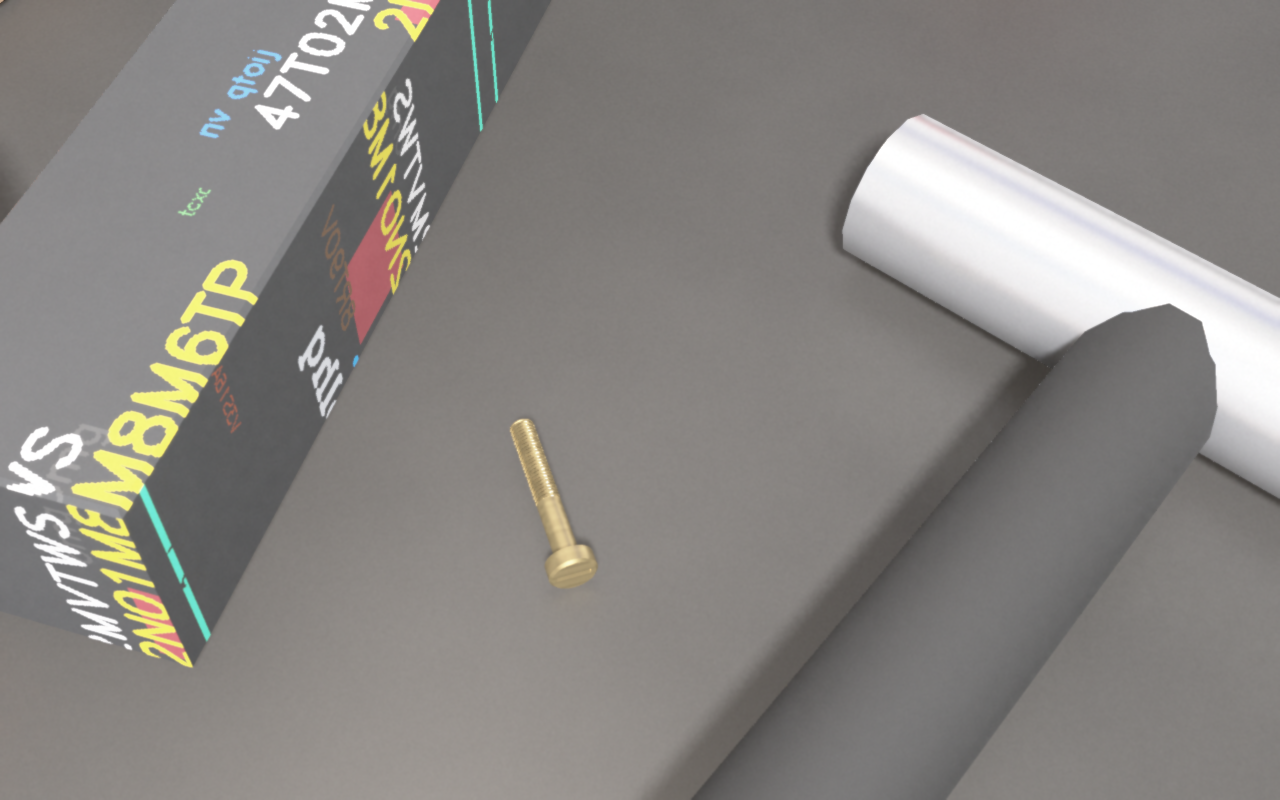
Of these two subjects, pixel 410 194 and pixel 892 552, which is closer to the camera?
pixel 892 552

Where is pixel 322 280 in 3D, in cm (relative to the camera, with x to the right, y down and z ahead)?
(-4.8, -1.8, 22.5)

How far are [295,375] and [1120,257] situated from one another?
0.418ft

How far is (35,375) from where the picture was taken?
0.637 feet

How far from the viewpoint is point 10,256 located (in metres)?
0.207

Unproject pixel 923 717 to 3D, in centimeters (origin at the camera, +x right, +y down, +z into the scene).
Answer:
(3.5, 3.9, 18.4)

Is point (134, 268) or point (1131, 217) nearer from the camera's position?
point (134, 268)

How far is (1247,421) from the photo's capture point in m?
0.220

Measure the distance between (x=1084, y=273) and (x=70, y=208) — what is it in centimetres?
15.2

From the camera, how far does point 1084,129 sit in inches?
11.25

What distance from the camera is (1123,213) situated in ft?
0.893

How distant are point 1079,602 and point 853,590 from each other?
34 millimetres

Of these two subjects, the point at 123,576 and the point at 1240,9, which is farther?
the point at 1240,9

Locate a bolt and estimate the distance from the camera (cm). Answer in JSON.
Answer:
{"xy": [552, 513], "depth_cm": 22.3}

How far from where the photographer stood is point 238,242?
0.686 ft

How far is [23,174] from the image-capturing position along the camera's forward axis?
0.274 meters

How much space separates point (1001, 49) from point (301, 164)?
15.2cm

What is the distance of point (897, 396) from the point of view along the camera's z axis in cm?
24.5
